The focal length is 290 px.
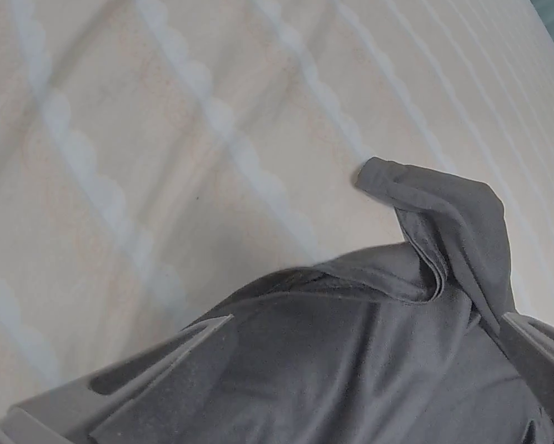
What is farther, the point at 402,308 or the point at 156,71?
the point at 402,308

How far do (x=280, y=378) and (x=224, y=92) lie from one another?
0.17 m

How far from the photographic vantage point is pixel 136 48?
151 mm

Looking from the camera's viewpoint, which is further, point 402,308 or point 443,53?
point 443,53

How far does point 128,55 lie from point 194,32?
1.72 inches

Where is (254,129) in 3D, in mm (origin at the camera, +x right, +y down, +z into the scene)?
(-15, -54, 170)

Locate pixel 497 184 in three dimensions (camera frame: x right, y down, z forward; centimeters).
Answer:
(24.0, -3.7, 25.3)

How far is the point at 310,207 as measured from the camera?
176 mm

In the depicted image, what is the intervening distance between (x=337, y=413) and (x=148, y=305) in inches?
4.81

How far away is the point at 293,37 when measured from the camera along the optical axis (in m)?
0.19

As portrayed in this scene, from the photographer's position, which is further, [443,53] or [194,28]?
[443,53]

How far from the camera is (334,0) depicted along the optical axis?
205mm

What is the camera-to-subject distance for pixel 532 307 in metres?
0.25

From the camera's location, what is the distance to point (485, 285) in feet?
0.57

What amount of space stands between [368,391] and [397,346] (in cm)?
3.7

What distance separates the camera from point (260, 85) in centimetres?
17.4

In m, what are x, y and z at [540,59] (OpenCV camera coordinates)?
(0.614, -0.392, 0.426)

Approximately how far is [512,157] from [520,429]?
0.34 meters

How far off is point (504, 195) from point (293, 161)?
256 millimetres

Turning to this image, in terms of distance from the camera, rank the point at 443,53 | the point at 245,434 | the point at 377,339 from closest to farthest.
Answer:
1. the point at 245,434
2. the point at 377,339
3. the point at 443,53

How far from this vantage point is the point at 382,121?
205 mm

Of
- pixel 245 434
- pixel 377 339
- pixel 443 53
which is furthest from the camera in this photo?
pixel 443 53

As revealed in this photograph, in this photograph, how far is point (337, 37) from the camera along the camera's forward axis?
200 millimetres
